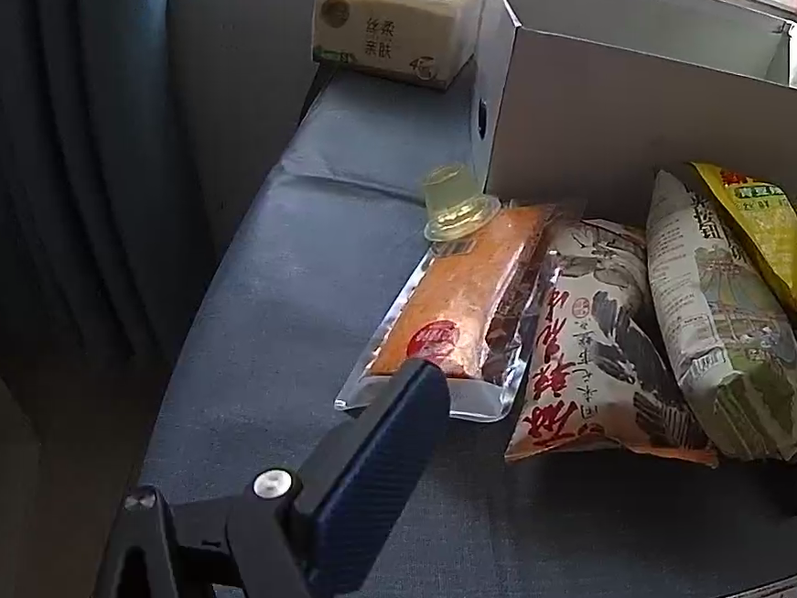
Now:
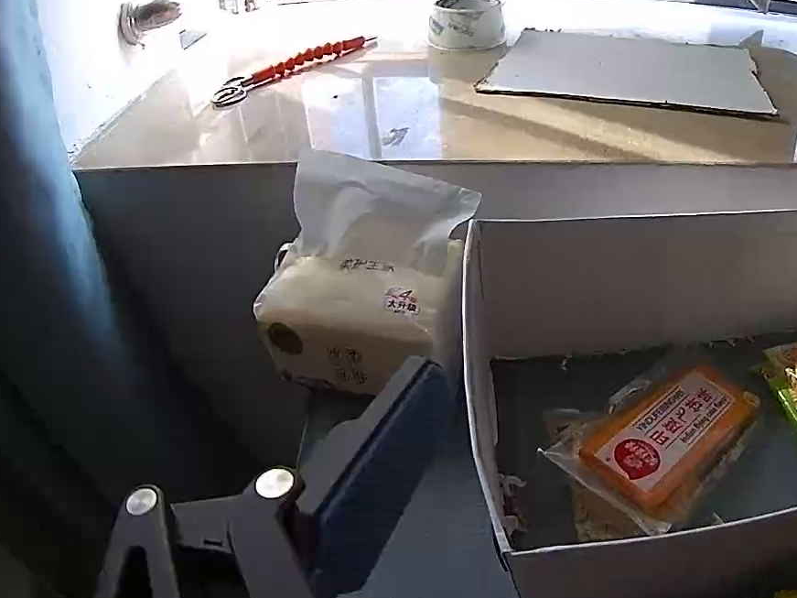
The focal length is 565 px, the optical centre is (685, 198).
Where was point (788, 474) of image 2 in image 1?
hidden
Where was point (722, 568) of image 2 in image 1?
[646, 129]
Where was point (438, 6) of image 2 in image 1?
out of view
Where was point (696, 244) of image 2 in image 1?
[653, 7]
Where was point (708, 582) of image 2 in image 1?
[632, 154]
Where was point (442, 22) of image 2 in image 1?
out of view
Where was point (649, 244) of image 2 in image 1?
out of view
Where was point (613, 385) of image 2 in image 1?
hidden
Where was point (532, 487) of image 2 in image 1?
hidden
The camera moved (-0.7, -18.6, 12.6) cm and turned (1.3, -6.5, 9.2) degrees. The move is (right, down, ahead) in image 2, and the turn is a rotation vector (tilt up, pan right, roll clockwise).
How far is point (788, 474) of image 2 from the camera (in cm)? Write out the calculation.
Same point in image 1: hidden, so can't triangulate
Depth by eye ≈ 31.7 cm
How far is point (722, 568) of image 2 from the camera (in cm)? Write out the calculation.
Same point in image 1: (646, 129)
Lens distortion: too large to triangulate
Depth by eye ≈ 19.9 cm
